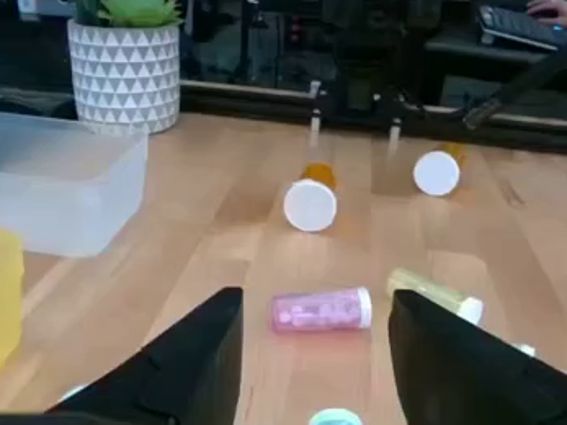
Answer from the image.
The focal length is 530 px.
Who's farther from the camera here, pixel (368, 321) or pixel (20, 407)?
pixel (368, 321)

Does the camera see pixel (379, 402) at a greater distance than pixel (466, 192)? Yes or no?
no

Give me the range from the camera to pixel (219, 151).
62 cm

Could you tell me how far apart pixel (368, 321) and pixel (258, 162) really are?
30 cm

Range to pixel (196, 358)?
7 cm

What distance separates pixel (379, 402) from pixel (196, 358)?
25 cm

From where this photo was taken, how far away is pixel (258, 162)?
60 cm

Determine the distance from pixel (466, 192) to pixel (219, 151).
28 cm

